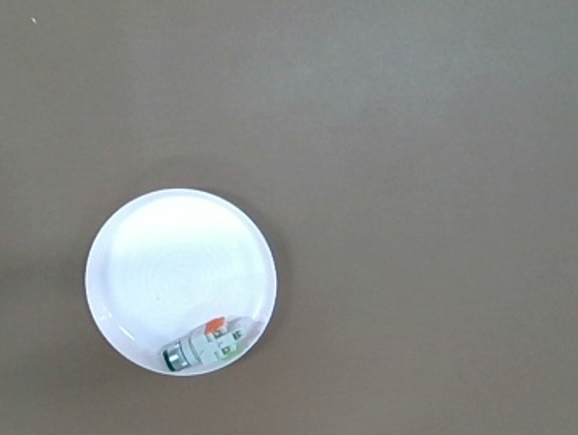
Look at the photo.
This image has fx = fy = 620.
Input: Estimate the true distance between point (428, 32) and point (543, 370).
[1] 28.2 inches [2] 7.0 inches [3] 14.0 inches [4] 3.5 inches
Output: [3] 14.0 inches
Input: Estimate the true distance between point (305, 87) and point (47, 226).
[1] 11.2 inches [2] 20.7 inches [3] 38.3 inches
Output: [1] 11.2 inches
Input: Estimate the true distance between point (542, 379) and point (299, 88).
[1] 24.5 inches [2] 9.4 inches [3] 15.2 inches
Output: [3] 15.2 inches
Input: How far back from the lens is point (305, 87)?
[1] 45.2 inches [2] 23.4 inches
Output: [2] 23.4 inches
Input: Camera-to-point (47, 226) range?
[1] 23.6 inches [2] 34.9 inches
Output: [1] 23.6 inches
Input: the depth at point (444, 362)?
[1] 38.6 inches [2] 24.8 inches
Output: [2] 24.8 inches
